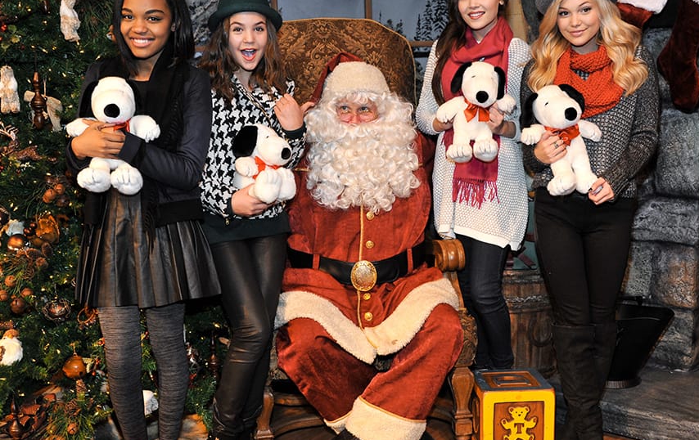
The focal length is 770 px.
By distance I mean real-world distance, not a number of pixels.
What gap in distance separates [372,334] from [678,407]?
131cm

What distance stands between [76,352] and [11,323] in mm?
243

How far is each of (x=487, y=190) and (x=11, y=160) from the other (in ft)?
5.54

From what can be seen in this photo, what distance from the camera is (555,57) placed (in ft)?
8.71

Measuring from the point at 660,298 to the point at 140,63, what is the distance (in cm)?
246

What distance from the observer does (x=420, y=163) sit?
306 centimetres

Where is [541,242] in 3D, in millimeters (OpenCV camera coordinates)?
(669, 78, 2698)

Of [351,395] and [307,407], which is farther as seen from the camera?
[307,407]

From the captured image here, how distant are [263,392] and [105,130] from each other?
1.06 meters

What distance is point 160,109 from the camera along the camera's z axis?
2347 millimetres

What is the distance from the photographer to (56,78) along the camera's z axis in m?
2.69

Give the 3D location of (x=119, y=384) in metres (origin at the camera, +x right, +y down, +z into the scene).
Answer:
(-0.73, 0.52, 2.43)

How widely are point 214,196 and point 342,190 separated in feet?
1.84

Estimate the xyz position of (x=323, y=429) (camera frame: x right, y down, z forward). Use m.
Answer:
(-0.11, 0.88, 3.25)

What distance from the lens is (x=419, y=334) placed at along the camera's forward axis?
277cm

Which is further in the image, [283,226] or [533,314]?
[533,314]

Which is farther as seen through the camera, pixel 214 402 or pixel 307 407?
pixel 307 407

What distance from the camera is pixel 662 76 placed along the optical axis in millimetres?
3196

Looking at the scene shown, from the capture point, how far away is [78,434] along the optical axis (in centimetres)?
264

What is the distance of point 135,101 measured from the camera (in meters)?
2.31

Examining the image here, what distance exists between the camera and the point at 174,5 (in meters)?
2.40
